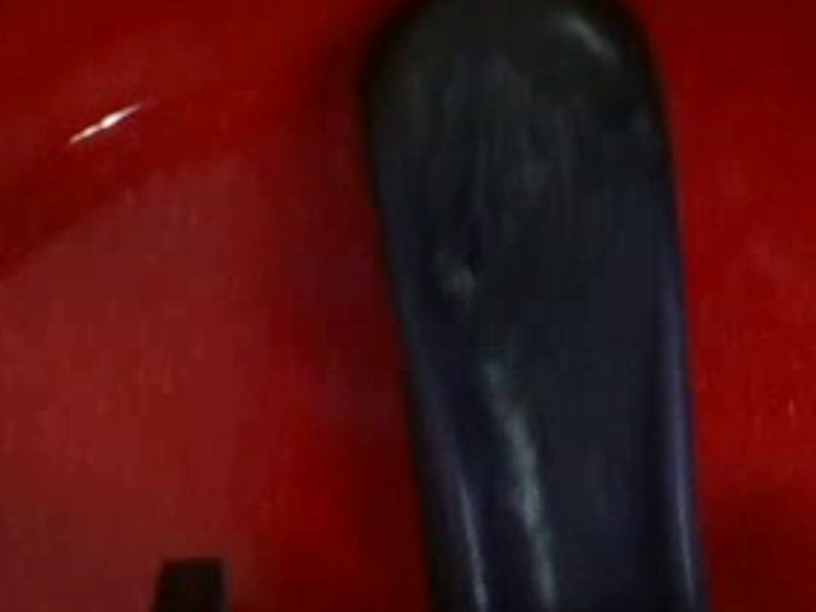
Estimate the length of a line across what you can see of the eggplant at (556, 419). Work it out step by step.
Physical span ~ 3.3 cm
Edge pixels: (415, 437), (689, 403)
Span in pixels = sqrt((689 - 415)**2 + (437 - 403)**2) = 276 px
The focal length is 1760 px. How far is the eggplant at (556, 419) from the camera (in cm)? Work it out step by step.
Distance = focal length * physical span / span in pixels = 1760 * 3.3 / 276 = 21.0 cm
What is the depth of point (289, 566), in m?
0.24
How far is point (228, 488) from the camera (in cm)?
23.8
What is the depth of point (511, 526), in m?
0.21
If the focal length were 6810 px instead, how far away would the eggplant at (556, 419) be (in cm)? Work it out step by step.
Distance = focal length * physical span / span in pixels = 6810 * 3.3 / 276 = 81.4 cm
